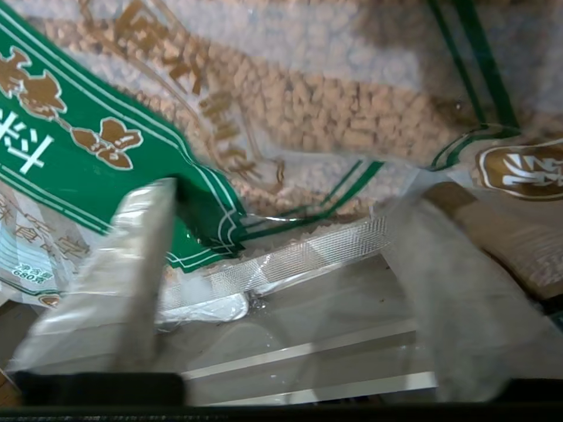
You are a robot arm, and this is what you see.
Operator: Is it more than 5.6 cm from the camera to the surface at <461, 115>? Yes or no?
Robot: Yes
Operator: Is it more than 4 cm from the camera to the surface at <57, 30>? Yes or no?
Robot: Yes
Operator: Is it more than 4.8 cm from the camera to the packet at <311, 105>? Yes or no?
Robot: Yes
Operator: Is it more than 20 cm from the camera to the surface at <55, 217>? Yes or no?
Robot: No
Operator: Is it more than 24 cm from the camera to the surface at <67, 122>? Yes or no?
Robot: No
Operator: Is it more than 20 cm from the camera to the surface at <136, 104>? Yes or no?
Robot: No
